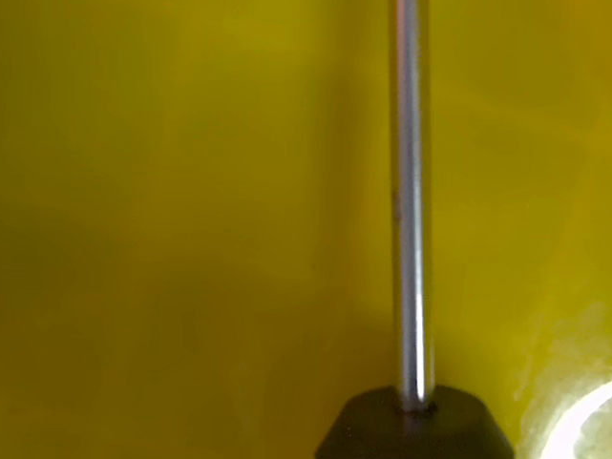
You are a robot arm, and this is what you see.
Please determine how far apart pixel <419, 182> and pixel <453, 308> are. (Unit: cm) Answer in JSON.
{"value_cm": 2.2}

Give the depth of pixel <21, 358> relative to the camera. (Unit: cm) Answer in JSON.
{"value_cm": 11.2}

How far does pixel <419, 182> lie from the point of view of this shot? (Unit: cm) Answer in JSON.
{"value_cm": 9.6}

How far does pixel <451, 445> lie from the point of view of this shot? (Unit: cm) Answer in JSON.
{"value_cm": 8.8}

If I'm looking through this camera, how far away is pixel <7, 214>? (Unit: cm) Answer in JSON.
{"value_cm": 11.1}

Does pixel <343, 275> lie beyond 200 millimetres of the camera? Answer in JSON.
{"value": false}

